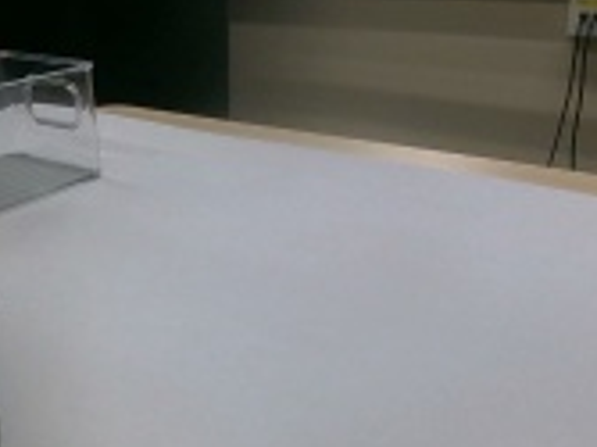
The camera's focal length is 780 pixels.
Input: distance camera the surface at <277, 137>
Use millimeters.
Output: 664 millimeters.
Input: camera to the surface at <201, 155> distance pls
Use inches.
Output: 21.3 inches.
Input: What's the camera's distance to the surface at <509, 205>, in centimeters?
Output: 43.5 centimeters.
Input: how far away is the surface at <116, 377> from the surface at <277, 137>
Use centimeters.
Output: 40.4 centimeters.
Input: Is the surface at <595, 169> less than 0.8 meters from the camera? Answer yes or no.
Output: No.
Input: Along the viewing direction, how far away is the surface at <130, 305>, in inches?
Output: 13.3 inches.
